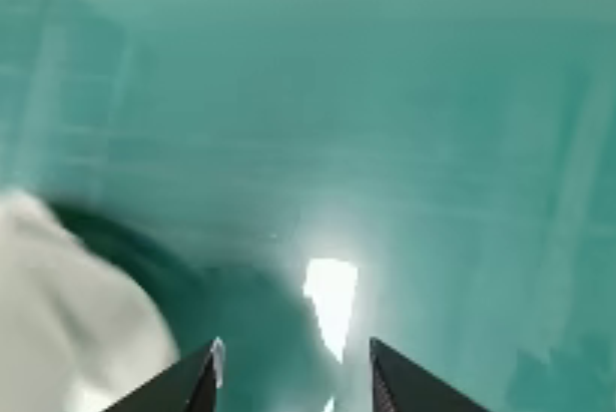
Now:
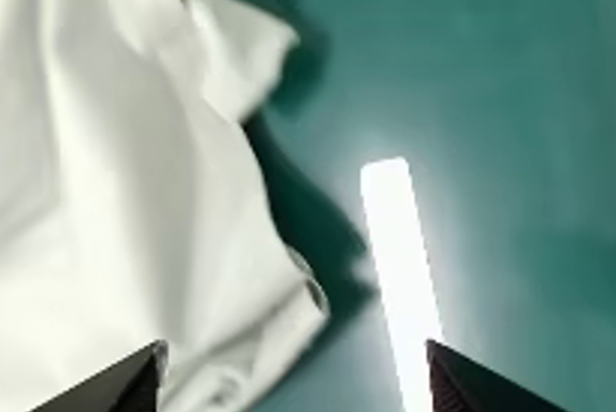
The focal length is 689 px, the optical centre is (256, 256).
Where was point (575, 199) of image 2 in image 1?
out of view
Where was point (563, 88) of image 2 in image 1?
out of view
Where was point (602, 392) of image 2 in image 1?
out of view
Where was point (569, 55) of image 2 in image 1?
out of view
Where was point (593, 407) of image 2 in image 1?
out of view
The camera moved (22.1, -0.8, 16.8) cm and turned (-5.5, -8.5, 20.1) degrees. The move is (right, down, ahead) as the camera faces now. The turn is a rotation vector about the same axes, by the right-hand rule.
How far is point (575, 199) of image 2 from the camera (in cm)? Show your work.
In image 1: out of view, so can't triangulate
Depth ≈ 26.5 cm
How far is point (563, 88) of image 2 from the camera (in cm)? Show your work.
In image 1: out of view, so can't triangulate
Depth ≈ 26.2 cm
